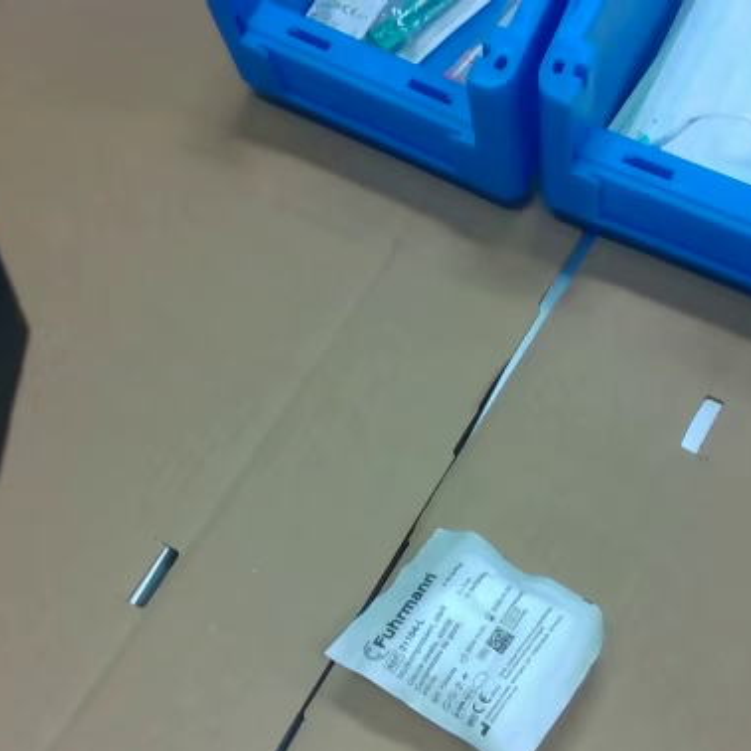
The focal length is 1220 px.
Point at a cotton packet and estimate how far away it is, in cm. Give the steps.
Position in the image: (471, 644)
Edges: (391, 585), (568, 700)
Size in pixels = √((568 - 391)² + (700 - 585)²) = 211 px
Physical size ≈ 8.0 cm
Distance = focal length × physical size / size in pixels = 1220 × 8.0 / 211 = 46.3 cm
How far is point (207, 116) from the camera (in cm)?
59.3
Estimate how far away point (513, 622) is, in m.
0.443
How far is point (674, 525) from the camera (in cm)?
49.4
